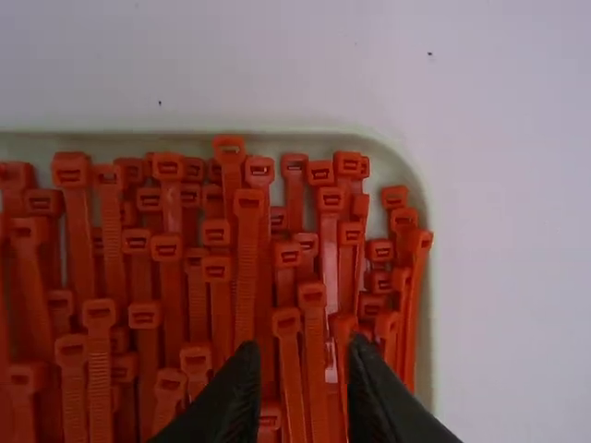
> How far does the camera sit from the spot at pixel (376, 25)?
It's about 0.142 m away.
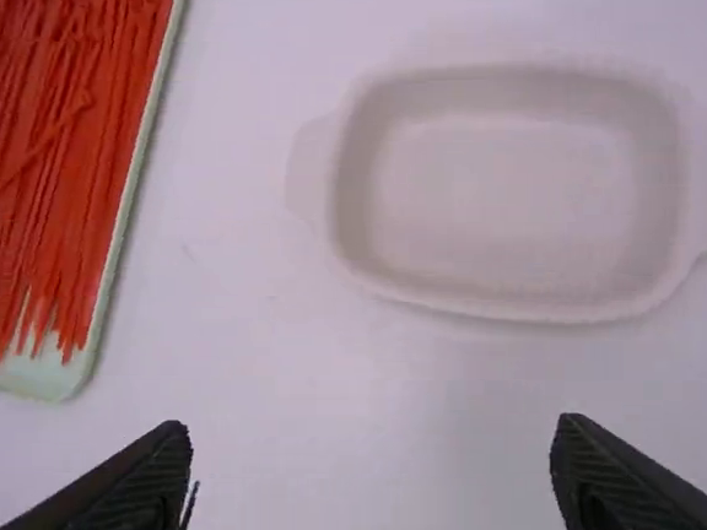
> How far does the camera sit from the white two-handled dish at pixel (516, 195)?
It's about 0.288 m away.
